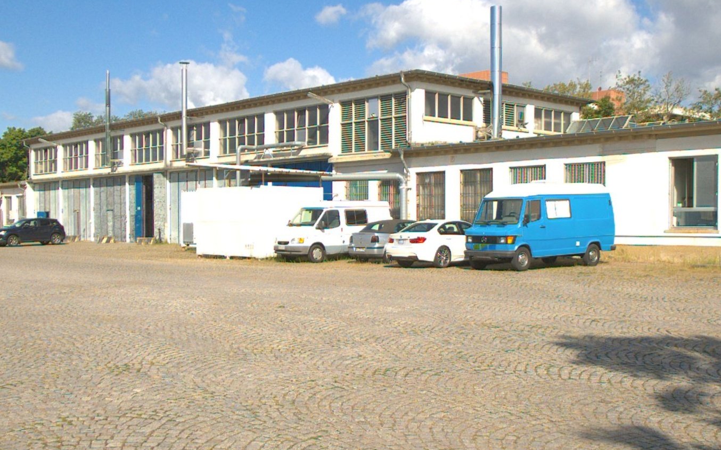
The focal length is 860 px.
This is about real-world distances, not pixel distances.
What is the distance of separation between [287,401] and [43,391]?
7.21ft

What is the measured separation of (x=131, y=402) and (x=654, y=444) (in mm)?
4237

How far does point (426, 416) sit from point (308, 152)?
114 feet

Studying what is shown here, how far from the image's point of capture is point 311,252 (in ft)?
99.7

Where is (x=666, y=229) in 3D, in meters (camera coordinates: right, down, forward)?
(9.88, 0.13, 27.94)

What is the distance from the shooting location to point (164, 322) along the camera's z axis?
40.6 ft

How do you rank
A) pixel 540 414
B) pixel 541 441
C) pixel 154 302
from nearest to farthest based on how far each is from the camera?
pixel 541 441 → pixel 540 414 → pixel 154 302

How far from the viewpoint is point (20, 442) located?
5832 millimetres

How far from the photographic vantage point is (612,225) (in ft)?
89.1

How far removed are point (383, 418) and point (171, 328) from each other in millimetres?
5502

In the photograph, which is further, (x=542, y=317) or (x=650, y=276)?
(x=650, y=276)

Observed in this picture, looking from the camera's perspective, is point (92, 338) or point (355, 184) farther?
point (355, 184)

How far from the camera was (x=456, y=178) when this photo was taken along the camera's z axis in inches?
1354

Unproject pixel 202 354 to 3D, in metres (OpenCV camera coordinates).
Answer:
(-1.80, 1.40, 9.72)

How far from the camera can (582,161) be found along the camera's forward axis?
30245 millimetres

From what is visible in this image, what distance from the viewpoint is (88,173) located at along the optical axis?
5863 centimetres

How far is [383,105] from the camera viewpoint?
38104 millimetres

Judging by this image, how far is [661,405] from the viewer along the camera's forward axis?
7.80m

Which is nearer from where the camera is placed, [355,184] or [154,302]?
[154,302]

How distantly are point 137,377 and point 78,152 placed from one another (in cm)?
5488

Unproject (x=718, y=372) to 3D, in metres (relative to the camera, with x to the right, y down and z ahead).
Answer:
(3.85, 1.52, 9.28)

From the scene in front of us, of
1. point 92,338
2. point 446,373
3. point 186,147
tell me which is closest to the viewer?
point 446,373

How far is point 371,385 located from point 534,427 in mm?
2083
